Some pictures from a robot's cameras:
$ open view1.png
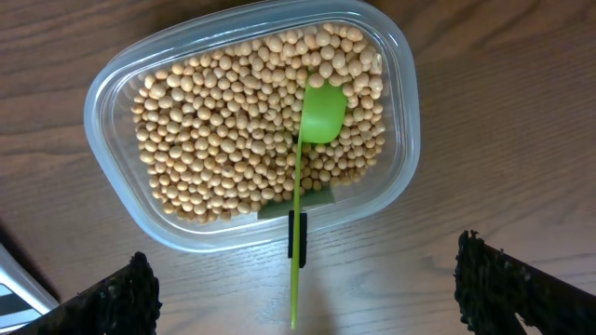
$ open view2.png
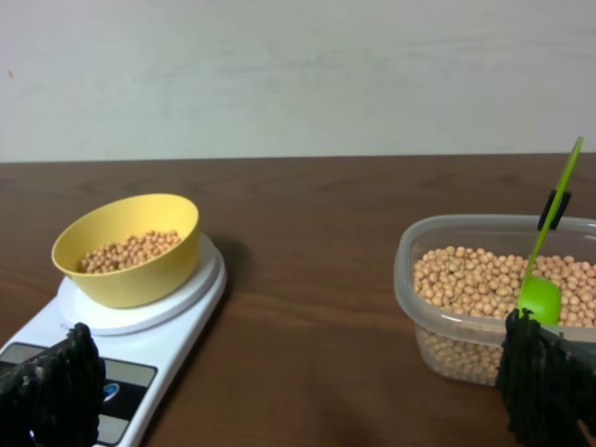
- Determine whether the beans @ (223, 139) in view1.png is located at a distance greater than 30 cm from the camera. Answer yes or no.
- no
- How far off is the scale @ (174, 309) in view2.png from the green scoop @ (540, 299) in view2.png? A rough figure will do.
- roughly 26 cm
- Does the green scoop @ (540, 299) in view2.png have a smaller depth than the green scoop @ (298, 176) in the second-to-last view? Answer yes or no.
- no
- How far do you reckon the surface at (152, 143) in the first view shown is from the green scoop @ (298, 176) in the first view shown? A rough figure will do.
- roughly 8 cm
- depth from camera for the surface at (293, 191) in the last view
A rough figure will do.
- roughly 54 cm
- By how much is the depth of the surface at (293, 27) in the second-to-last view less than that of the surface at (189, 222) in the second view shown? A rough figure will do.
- 21 cm
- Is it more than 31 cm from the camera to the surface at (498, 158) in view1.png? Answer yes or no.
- no
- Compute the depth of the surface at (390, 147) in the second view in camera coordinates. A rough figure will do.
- roughly 59 cm
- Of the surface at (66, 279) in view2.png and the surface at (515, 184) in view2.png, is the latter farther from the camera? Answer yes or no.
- yes
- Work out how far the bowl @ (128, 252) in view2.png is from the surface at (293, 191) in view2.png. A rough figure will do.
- roughly 24 cm
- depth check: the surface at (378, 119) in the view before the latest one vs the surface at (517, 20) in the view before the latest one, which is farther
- the surface at (517, 20) in the view before the latest one
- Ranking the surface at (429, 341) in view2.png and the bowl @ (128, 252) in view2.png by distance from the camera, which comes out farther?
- the bowl @ (128, 252) in view2.png
